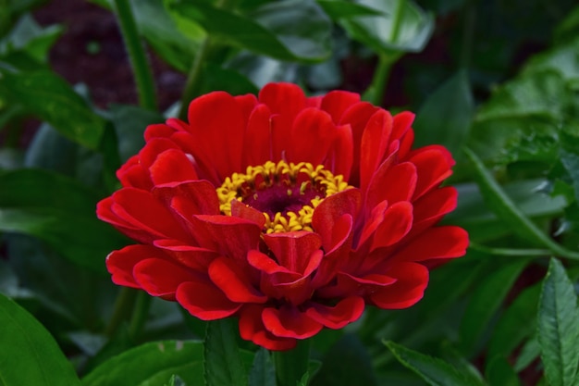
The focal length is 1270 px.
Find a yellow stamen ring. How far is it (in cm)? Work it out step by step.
Pixel: (288, 181)
Endpoints: (217, 193), (351, 187)
Size in pixels = √((351 - 217)² + (193 - 187)²) = 134 px
Actual size ≈ 3.1 cm
Depth = focal length · actual size / size in pixels = 1270 · 3.1 / 134 = 29.4 cm
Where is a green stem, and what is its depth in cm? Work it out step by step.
Pixel: (194, 79)
Endpoints: (180, 118), (207, 37)
Size in pixels = √((207 - 180)² + (118 - 37)²) = 85 px
Actual size ≈ 2.8 cm
Depth = focal length · actual size / size in pixels = 1270 · 2.8 / 85 = 41.8 cm
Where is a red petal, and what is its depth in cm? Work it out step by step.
Pixel: (218, 130)
Endpoints: (210, 93), (228, 175)
Size in pixels = √((228 - 210)² + (175 - 93)²) = 84 px
Actual size ≈ 2.0 cm
Depth = focal length · actual size / size in pixels = 1270 · 2.0 / 84 = 30.2 cm
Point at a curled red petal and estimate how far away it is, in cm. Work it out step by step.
Pixel: (436, 244)
Endpoints: (393, 256), (467, 236)
Size in pixels = √((467 - 393)² + (256 - 236)²) = 77 px
Actual size ≈ 1.6 cm
Depth = focal length · actual size / size in pixels = 1270 · 1.6 / 77 = 26.4 cm
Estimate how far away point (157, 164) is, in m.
0.27
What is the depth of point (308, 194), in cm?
29.4
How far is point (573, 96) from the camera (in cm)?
53.4
